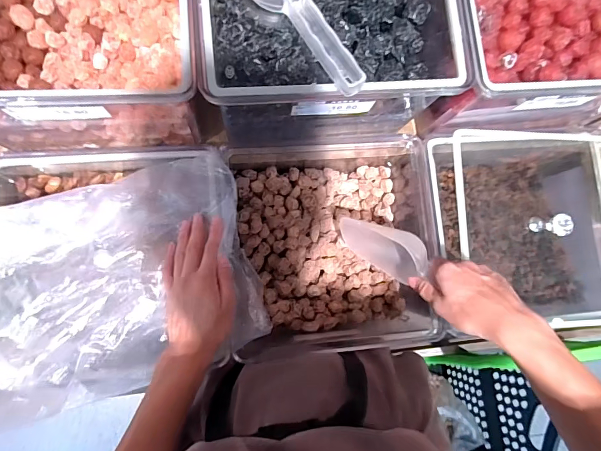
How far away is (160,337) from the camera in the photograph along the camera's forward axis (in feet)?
1.549

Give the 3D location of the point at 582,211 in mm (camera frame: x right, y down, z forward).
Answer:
(511, -25, 689)

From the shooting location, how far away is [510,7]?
0.486 m

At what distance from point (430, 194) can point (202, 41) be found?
37.0 centimetres

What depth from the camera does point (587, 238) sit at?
0.682 metres

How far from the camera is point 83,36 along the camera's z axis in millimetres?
470

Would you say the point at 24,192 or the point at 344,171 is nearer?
the point at 24,192

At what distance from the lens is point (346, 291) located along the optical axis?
25.75 inches

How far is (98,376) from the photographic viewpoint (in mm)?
468

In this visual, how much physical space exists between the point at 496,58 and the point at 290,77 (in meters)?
0.266

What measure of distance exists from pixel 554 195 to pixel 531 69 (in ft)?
1.175

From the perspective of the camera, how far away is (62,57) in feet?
1.542

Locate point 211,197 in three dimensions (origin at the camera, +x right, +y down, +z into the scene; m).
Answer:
(-0.124, -0.039, 0.523)

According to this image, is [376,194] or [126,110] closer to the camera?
[126,110]

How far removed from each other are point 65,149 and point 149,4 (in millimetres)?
235

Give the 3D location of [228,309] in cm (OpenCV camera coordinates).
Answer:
(-8.7, 10.1, 45.8)

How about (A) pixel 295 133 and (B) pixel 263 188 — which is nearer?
(A) pixel 295 133

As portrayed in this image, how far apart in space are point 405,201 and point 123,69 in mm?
468

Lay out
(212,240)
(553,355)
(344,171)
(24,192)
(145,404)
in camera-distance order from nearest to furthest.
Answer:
(553,355), (145,404), (212,240), (24,192), (344,171)

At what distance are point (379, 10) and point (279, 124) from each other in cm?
18.7

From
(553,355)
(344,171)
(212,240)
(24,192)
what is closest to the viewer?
(553,355)

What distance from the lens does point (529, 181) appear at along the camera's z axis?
719mm

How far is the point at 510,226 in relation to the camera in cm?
71.2
